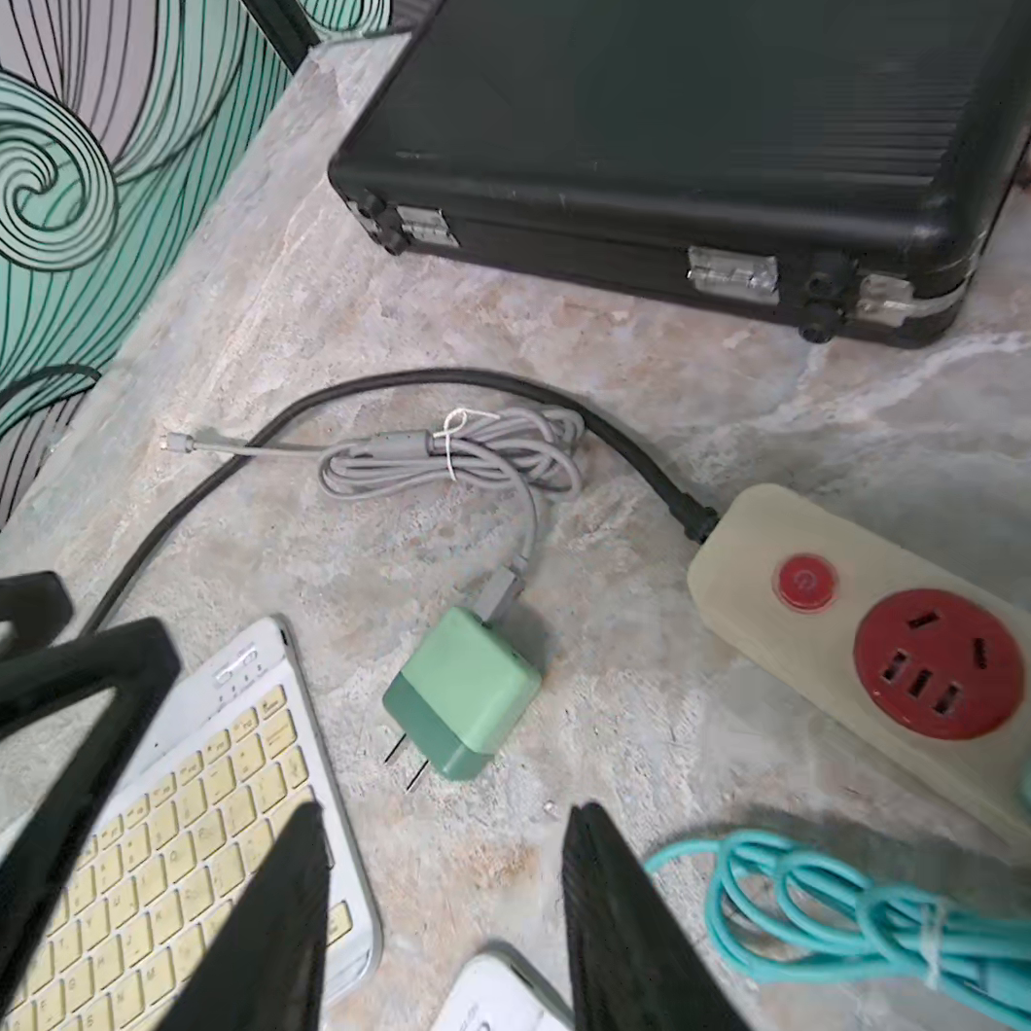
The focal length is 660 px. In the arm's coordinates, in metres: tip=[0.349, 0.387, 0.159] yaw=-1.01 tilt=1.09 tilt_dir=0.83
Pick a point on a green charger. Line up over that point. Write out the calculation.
Green charger: pixel (461, 691)
Going straight down, the gripper lands at: (653, 884)
Error right in the image ≈ -0.052 m
Error up in the image ≈ 0.055 m
Image right, in the arm's axes = (cos(yaw), sin(yaw)) = (cos(-1.01), sin(-1.01)) = (0.532, -0.847)
Image up, in the arm's axes = (-sin(yaw), cos(yaw)) = (0.847, 0.532)
Move = error right × image right + error up × image up = -0.052 × (0.532, -0.847) + 0.055 × (0.847, 0.532) = (0.019, 0.073) m
Target = tip + move = (0.349, 0.387) + (0.019, 0.073) = (0.368, 0.460) m
Distance to move = √(0.019² + 0.073²) = 0.075 m
Lined up before moving (within 0.02 m)? 0.075 ≥ 0.02, so no
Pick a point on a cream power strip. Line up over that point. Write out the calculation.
Cream power strip: pixel (921, 658)
Going straight down, the gripper lands at: (653, 884)
Error right in the image ≈ 0.085 m
Error up in the image ≈ 0.047 m
Image right, in the arm's axes = (cos(yaw), sin(yaw)) = (cos(-1.01), sin(-1.01)) = (0.532, -0.847)
Image up, in the arm's axes = (-sin(yaw), cos(yaw)) = (0.847, 0.532)
Move = error right × image right + error up × image up = 0.085 × (0.532, -0.847) + 0.047 × (0.847, 0.532) = (0.085, -0.047) m
Target = tip + move = (0.349, 0.387) + (0.085, -0.047) = (0.434, 0.340) m
Distance to move = √(0.085² + (-0.047)²) = 0.097 m
Lined up before moving (within 0.02 m)? 0.097 ≥ 0.02, so no
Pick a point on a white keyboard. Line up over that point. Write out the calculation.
White keyboard: pixel (228, 764)
Going straight down, the gripper lands at: (653, 884)
Error right in the image ≈ -0.182 m
Error up in the image ≈ 0.045 m
Image right, in the arm's axes = (cos(yaw), sin(yaw)) = (cos(-1.01), sin(-1.01)) = (0.532, -0.847)
Image up, in the arm's axes = (-sin(yaw), cos(yaw)) = (0.847, 0.532)
Move = error right × image right + error up × image up = -0.182 × (0.532, -0.847) + 0.045 × (0.847, 0.532) = (-0.059, 0.178) m
Target = tip + move = (0.349, 0.387) + (-0.059, 0.178) = (0.290, 0.565) m
Distance to move = √((-0.059)² + 0.178²) = 0.188 m
Lined up before moving (within 0.02 m)? 0.188 ≥ 0.02, so no
